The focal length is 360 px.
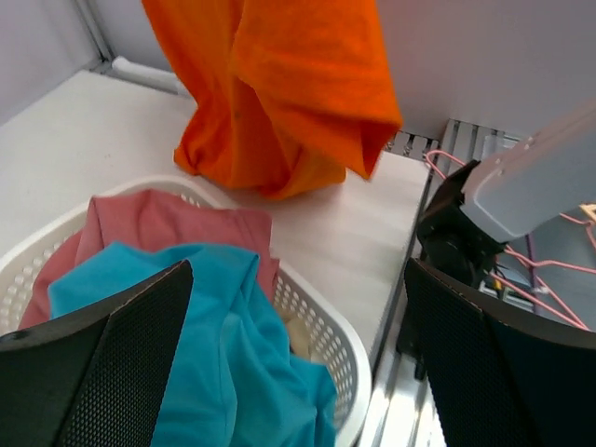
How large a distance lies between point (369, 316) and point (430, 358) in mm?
293

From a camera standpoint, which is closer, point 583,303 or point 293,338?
point 293,338

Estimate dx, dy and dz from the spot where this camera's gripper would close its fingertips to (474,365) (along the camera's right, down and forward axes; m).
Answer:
(0.047, 0.018, -0.056)

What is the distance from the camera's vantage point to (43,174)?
1.819 feet

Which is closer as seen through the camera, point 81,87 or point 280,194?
point 280,194

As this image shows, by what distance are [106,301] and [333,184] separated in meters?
0.445

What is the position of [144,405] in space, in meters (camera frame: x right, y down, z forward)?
(-0.047, 0.054, 0.108)

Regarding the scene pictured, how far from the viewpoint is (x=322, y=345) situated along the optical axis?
0.337 m

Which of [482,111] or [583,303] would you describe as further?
[482,111]

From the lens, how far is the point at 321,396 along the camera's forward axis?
30.4cm

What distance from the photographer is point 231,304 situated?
0.278 metres

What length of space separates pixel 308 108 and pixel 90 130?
0.584 meters

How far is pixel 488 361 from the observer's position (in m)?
0.086

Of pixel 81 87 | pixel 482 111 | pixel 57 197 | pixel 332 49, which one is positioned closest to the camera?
pixel 332 49

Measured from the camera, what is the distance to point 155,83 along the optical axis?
70.3cm

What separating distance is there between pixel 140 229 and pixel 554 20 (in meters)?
0.541

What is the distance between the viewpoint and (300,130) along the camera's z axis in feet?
0.577

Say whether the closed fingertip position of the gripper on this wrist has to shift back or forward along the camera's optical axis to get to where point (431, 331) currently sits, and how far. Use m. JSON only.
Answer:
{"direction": "back", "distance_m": 0.026}

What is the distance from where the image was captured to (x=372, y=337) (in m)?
0.395

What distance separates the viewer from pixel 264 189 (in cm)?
49.8

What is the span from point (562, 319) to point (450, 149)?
0.285 meters

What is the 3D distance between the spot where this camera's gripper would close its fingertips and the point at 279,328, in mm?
153

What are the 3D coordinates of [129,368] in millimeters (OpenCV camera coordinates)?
(-47, 39, 99)

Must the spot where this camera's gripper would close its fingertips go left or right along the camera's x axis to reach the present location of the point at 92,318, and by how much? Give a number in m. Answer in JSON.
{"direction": "left", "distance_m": 0.049}

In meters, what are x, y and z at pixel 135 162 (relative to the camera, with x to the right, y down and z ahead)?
(-0.259, -0.100, 0.566)

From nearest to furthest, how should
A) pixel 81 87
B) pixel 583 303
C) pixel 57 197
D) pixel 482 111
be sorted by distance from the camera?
1. pixel 583 303
2. pixel 57 197
3. pixel 482 111
4. pixel 81 87

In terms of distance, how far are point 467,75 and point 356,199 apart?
256 millimetres
